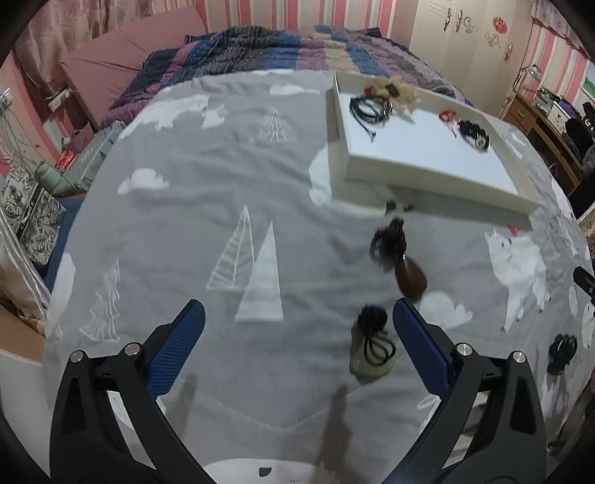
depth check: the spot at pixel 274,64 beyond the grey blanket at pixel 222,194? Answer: Yes.
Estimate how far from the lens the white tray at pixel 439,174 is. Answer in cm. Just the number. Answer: 19.5
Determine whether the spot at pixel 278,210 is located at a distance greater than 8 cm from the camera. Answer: Yes.
